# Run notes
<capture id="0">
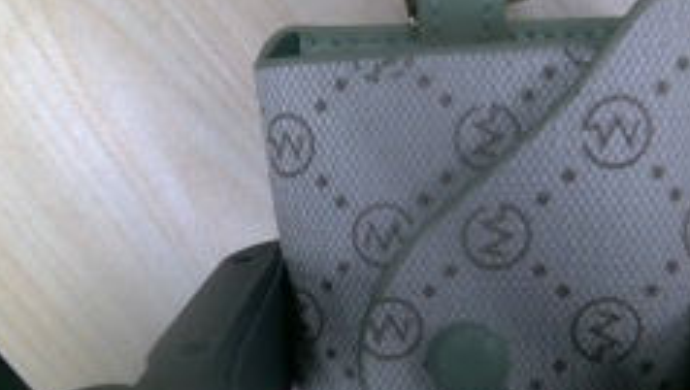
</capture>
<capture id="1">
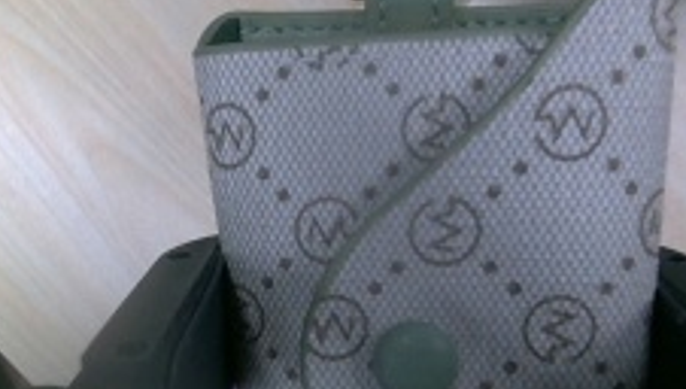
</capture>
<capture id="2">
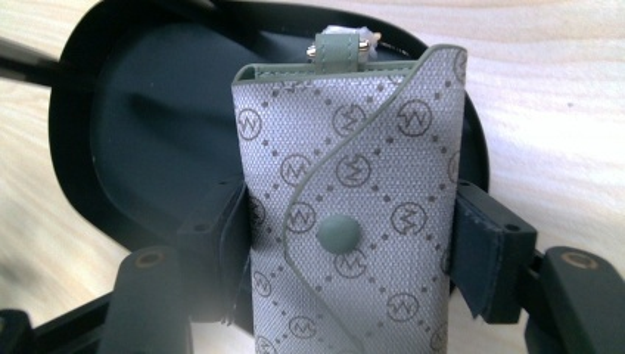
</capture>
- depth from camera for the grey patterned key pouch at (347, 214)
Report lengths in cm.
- 7.9 cm
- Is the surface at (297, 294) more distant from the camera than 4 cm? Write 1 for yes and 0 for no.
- 1
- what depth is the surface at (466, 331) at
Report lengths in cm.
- 13.8 cm
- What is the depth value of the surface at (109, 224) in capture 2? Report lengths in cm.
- 21.5 cm
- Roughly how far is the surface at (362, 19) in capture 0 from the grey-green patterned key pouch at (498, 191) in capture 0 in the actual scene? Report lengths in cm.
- 5.9 cm
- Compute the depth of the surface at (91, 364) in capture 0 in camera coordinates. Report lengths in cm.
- 15.3 cm
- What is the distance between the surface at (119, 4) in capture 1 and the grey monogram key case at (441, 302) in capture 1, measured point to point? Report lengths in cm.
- 14.3 cm
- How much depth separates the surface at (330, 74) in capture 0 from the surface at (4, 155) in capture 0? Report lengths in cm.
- 6.8 cm
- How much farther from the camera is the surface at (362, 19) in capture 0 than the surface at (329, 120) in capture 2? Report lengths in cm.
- 4.5 cm
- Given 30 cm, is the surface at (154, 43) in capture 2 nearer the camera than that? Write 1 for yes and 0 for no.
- 1
